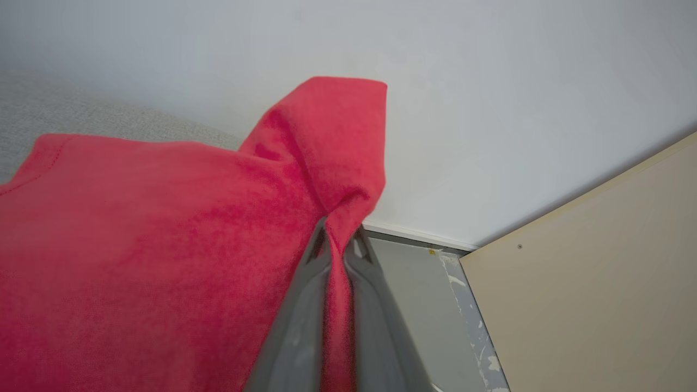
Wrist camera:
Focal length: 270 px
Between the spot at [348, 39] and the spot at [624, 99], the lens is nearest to the spot at [348, 39].
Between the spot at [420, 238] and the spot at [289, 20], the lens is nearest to the spot at [289, 20].
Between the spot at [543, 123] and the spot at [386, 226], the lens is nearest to the spot at [543, 123].
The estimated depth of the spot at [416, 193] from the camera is 58.9 cm.
